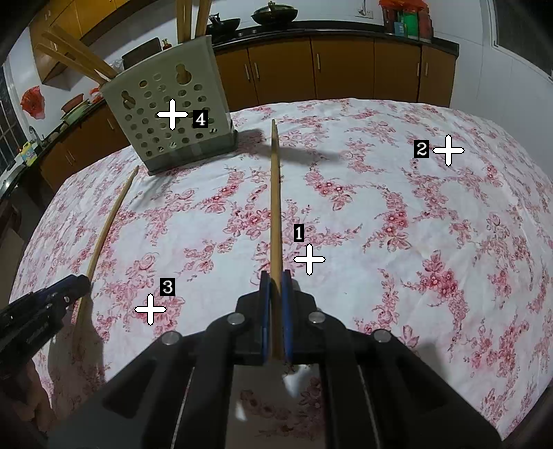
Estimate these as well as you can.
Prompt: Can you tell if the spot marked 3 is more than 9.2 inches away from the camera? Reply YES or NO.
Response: NO

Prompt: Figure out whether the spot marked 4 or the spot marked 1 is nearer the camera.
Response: Of the two, the spot marked 1 and the spot marked 4, the one nearest the camera is the spot marked 1.

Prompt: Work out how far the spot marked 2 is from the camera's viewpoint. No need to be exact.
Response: From the look of it, the spot marked 2 is 8 inches from the camera.

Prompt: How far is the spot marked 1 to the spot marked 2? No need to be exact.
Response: Going straight from the spot marked 1 to the spot marked 2 covers 10 inches.

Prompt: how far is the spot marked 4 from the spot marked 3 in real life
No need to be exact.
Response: Between the spot marked 3 and the spot marked 4, the distance is 8 inches.

